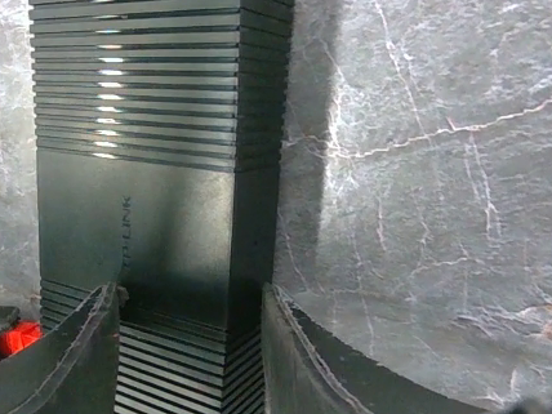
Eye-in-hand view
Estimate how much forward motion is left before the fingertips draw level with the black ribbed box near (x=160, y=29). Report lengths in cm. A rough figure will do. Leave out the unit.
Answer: 4
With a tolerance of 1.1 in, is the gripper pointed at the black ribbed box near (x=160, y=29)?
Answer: No.
